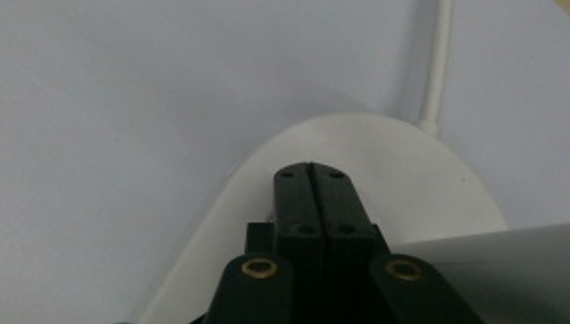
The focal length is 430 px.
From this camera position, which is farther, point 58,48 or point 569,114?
point 569,114

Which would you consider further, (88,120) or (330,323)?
(88,120)

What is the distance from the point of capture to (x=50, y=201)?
0.402 feet

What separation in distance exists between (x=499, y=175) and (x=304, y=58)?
0.310 ft

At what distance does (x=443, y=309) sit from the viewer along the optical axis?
0.061 metres

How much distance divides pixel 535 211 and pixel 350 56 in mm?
101

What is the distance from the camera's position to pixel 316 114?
16.0 cm

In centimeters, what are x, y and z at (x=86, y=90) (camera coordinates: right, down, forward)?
(-6.3, -2.3, 13.4)

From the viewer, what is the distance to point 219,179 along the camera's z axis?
0.466 feet

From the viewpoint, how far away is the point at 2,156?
0.397ft

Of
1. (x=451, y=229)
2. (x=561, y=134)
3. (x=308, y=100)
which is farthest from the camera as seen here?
(x=561, y=134)

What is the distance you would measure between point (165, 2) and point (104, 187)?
2.71 inches

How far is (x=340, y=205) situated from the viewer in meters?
0.085

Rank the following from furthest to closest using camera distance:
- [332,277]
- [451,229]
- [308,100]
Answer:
1. [308,100]
2. [451,229]
3. [332,277]

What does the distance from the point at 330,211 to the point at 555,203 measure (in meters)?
0.151

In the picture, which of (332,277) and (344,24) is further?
(344,24)

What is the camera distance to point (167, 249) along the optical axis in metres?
0.131

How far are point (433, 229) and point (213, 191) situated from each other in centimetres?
6.8

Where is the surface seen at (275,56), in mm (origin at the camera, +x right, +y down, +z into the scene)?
(-4, -39, 160)

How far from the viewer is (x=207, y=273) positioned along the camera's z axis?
3.47 inches

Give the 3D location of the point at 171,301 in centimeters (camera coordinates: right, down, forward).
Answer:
(-2.3, 2.8, 8.5)

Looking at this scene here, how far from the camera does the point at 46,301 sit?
11.6cm

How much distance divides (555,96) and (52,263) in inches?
8.49
